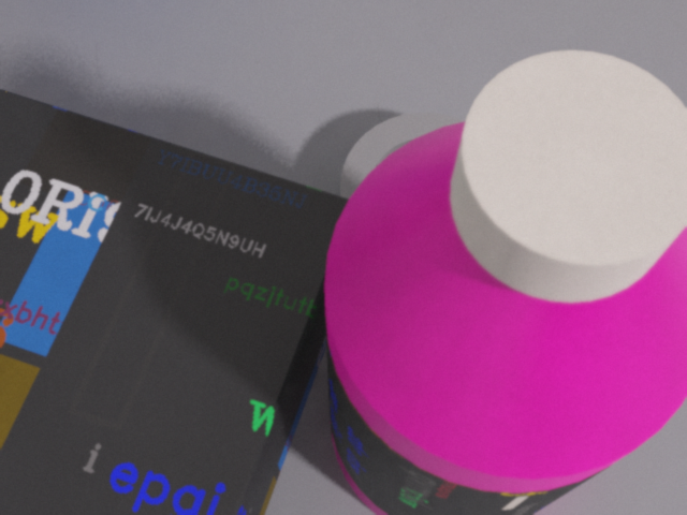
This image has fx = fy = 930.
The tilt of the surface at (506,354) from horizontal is 57 degrees.
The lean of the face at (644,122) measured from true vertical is 90 degrees.
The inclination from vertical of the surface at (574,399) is 33 degrees.
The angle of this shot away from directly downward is 22 degrees.
